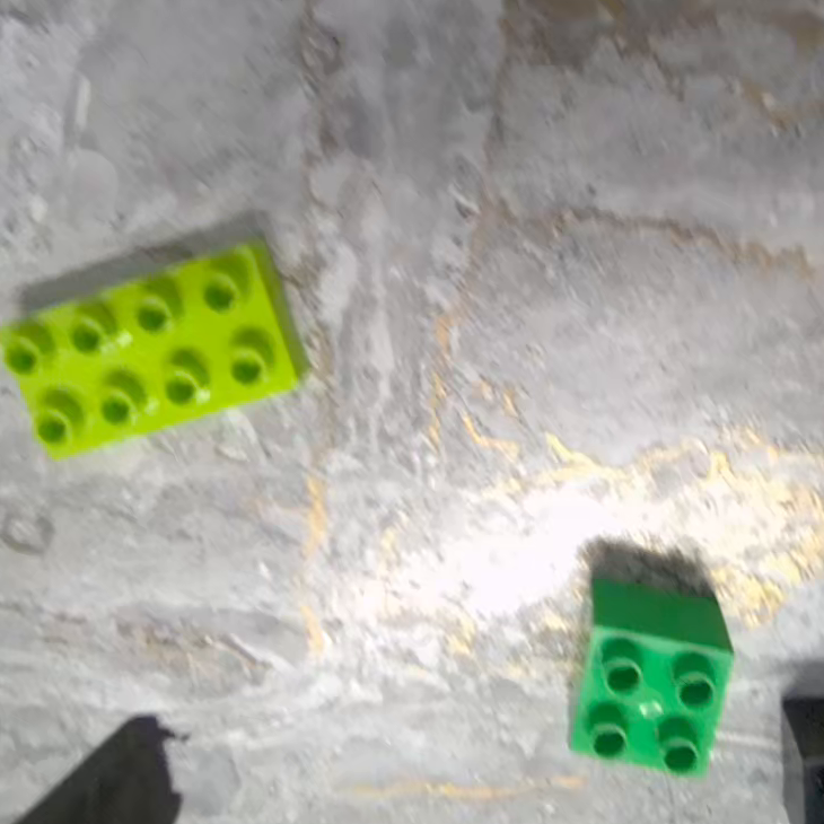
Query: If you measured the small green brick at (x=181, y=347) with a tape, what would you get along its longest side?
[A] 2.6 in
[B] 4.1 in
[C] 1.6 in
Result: A
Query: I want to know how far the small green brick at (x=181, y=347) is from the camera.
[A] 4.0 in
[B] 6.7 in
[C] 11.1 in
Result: B
